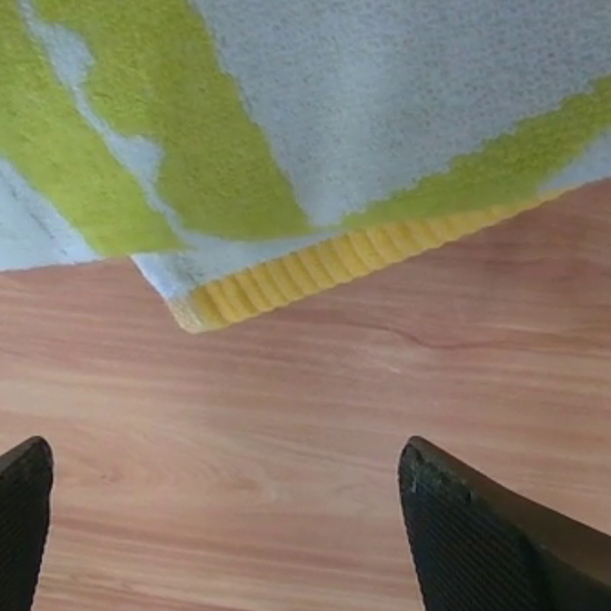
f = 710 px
Projected onto the approach axis, the distance from the fingertips to the towel at (265, 113) comes to 0.029 metres.
I need to move sideways to line up with the towel at (265, 113), and the move is 0.007 metres to the right.
